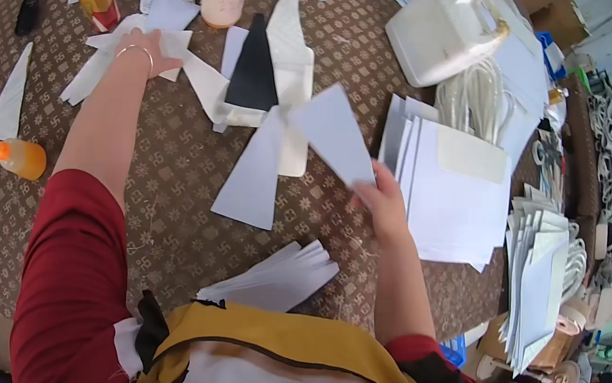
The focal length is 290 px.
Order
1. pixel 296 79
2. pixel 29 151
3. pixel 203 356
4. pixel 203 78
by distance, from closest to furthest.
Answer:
pixel 203 356
pixel 29 151
pixel 203 78
pixel 296 79

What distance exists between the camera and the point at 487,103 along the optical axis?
633 millimetres

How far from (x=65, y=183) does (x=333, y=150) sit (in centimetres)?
39.7

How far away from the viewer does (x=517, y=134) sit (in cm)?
75.5

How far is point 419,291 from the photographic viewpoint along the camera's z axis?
1.327 feet

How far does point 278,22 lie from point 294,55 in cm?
8.5

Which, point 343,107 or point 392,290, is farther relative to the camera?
point 343,107

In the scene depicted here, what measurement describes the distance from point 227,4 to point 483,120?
26.52 inches

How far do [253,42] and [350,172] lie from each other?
0.32 m

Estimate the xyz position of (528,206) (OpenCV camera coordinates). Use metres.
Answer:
(0.720, 0.077, 0.726)

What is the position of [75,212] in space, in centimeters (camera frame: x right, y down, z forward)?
(-18.6, 2.4, 18.0)

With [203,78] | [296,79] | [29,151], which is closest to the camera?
[29,151]

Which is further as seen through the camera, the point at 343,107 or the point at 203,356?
the point at 343,107

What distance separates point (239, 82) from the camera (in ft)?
1.62

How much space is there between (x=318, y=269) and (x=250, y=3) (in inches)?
22.20

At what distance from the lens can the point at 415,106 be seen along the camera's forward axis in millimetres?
605

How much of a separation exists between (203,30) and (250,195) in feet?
1.12

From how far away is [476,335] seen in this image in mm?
1536

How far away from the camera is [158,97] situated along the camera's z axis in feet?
1.49

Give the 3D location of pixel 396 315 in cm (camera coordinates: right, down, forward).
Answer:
(13.9, 18.9, 39.2)

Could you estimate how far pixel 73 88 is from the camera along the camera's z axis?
388 mm

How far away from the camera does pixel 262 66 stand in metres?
0.52
